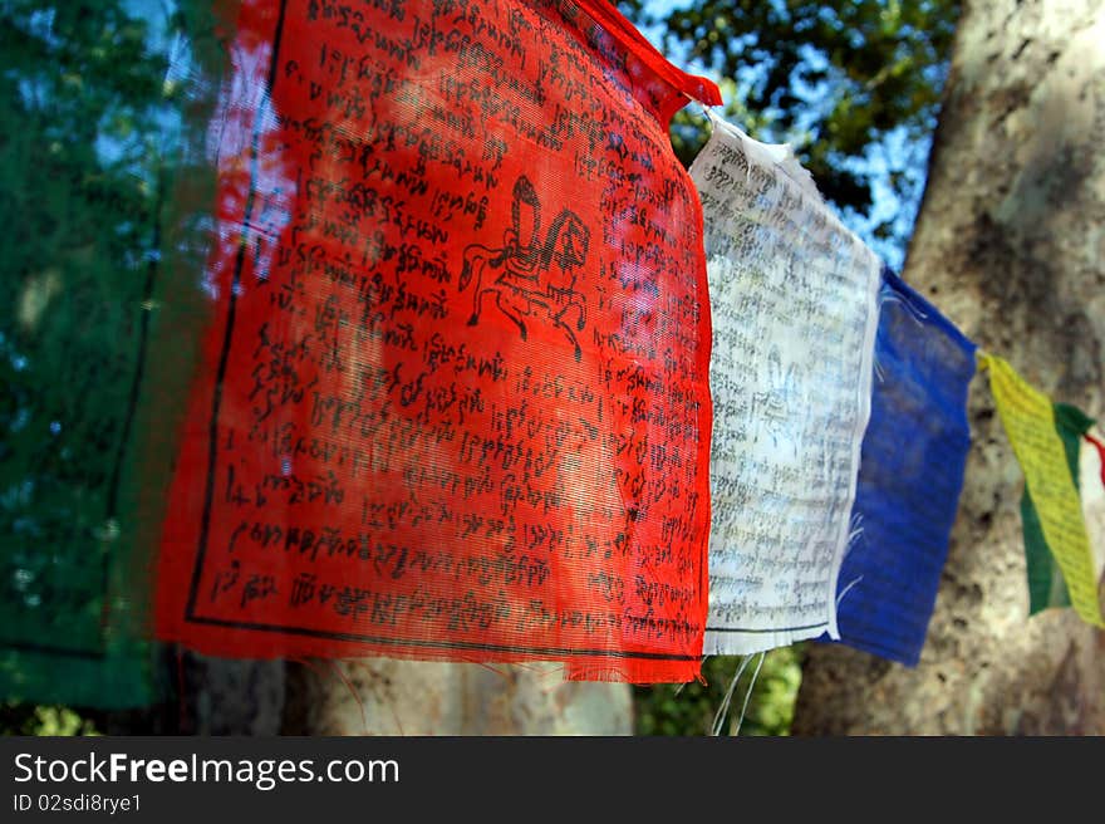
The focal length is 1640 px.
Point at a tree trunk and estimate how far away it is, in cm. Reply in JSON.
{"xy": [451, 701], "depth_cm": 267.2}
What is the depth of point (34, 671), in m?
1.321
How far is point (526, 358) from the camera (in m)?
1.576
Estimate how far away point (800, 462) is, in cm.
200.7
